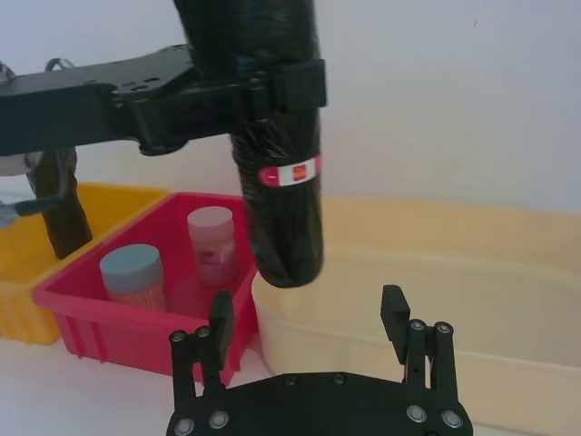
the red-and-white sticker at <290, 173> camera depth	16.8 cm
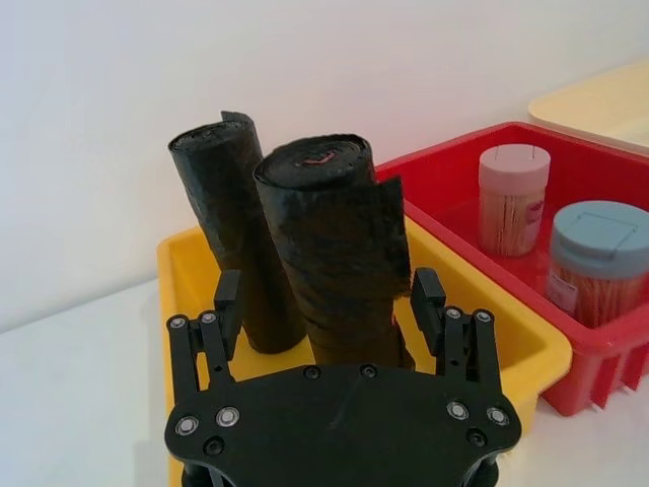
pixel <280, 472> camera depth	9.1 cm
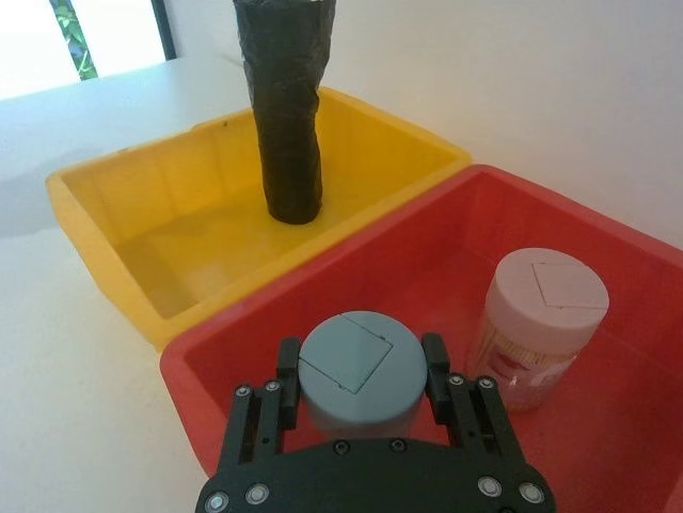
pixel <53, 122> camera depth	48.6 cm
